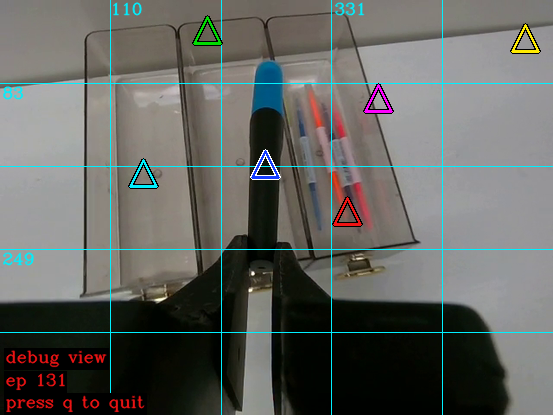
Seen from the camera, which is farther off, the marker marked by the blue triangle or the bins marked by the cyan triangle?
The bins.
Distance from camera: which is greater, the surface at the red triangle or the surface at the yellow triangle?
The surface at the yellow triangle.
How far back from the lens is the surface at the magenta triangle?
359 mm.
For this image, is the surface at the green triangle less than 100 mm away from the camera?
No.
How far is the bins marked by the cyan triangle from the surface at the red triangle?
194 mm.
